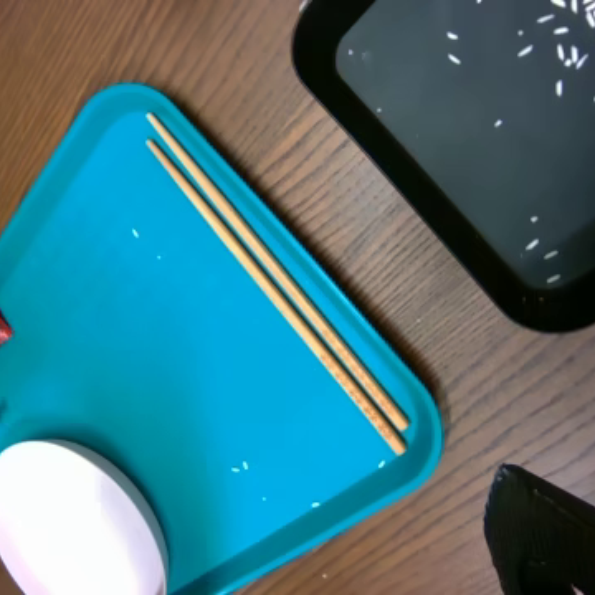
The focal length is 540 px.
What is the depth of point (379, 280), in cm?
30.0
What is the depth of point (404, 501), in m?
0.326
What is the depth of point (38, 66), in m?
0.366
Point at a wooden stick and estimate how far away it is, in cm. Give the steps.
Location: (212, 192)
Opposite edges: (148, 114), (406, 428)
Apparent span = sqrt((406 - 148)^2 + (428 - 114)^2) = 406 px
True span: about 24.2 cm
Depth = focal length * true span / apparent span = 540 * 24.2 / 406 = 32.2 cm
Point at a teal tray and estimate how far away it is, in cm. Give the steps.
Location: (154, 369)
Opposite edges: (16, 214), (316, 544)
Apparent span = sqrt((316 - 16)^2 + (544 - 214)^2) = 446 px
True span: about 30.7 cm
Depth = focal length * true span / apparent span = 540 * 30.7 / 446 = 37.2 cm
